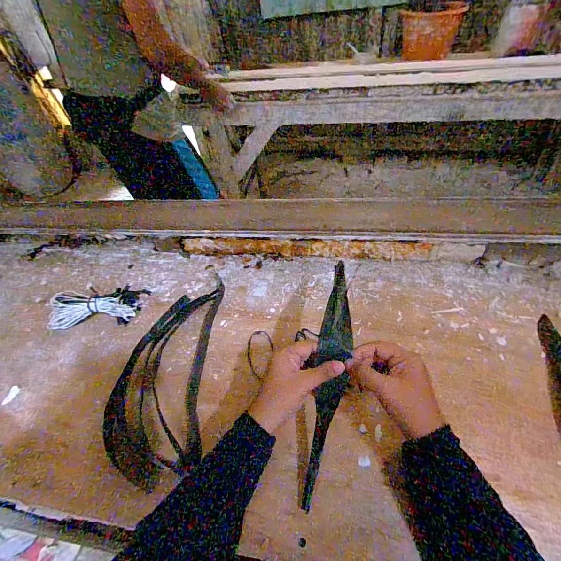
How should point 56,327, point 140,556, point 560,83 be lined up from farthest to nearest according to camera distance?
point 560,83 → point 56,327 → point 140,556

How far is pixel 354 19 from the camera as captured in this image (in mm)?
1979

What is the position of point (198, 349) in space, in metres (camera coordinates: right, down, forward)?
(-0.131, 0.110, 0.522)

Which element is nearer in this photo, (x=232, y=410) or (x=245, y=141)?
(x=232, y=410)

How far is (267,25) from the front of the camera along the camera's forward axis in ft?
7.012

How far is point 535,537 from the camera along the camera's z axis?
0.329 m

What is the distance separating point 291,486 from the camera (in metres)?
0.371

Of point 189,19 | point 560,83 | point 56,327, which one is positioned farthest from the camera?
point 189,19

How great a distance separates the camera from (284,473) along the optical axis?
378mm

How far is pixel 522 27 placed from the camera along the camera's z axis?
1.388 metres

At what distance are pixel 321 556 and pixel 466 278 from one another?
45.8 cm

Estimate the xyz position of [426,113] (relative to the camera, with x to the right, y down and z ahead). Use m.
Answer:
(0.558, -0.639, 1.255)

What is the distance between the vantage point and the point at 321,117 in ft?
4.501

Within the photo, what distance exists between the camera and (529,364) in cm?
45.0

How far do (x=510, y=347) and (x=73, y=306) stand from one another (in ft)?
2.248

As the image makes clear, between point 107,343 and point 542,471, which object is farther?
point 107,343

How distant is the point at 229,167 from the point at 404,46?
1.070m

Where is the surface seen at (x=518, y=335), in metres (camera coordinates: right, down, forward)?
(0.348, 0.081, 0.481)

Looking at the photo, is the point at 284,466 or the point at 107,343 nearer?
the point at 284,466

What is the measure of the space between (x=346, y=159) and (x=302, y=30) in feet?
5.828

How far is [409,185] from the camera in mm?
830

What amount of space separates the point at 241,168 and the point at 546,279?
4.180 feet

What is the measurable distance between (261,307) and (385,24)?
7.026 ft
